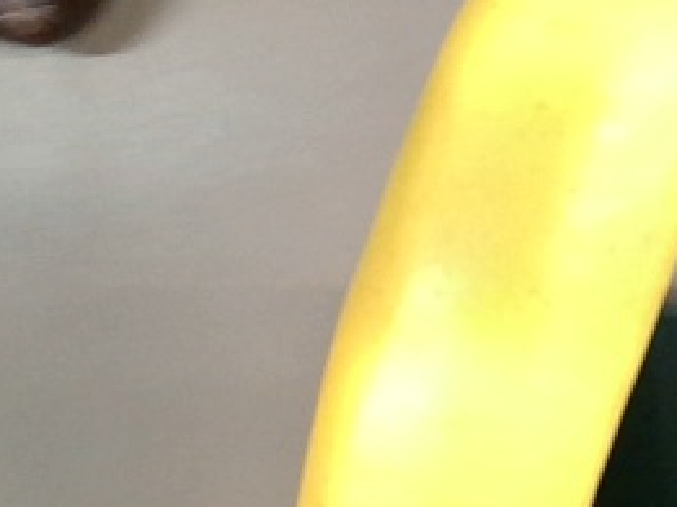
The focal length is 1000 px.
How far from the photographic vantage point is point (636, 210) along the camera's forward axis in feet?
0.356

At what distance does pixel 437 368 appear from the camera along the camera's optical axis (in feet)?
0.364

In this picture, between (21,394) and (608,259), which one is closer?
(608,259)

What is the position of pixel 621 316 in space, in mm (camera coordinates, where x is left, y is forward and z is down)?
(-33, 112, 7)

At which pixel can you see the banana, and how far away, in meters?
(510,347), 0.110 meters

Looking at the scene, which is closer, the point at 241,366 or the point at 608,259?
the point at 608,259

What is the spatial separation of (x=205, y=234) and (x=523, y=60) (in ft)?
0.992

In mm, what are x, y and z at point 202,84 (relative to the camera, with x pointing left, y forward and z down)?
(50, 397, -64)

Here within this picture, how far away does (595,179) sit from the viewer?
0.351 feet

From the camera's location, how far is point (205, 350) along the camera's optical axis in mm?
407

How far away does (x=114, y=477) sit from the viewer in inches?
16.48

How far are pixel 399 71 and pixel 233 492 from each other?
17.9 centimetres

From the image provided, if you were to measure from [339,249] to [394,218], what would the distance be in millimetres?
277

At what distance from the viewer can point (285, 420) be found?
403 millimetres

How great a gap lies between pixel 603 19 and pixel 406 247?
0.033 meters

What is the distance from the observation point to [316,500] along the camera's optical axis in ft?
0.389

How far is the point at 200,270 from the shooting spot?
40.4 centimetres
